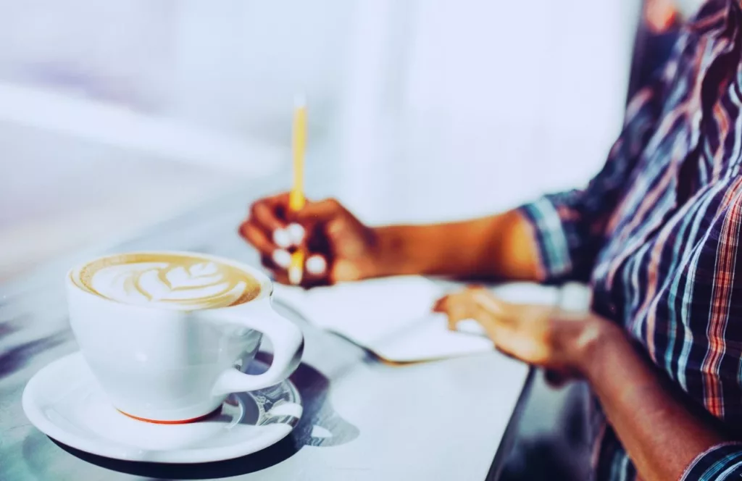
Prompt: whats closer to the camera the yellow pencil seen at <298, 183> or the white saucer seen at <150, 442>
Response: white saucer

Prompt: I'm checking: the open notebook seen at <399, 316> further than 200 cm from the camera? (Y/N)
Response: N.

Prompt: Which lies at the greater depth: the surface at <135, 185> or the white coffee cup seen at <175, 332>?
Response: surface at <135, 185>

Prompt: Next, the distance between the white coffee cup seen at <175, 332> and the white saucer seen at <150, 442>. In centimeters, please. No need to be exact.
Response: 7

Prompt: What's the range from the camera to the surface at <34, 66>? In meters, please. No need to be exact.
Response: 0.74

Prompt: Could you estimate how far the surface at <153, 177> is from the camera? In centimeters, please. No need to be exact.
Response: 96

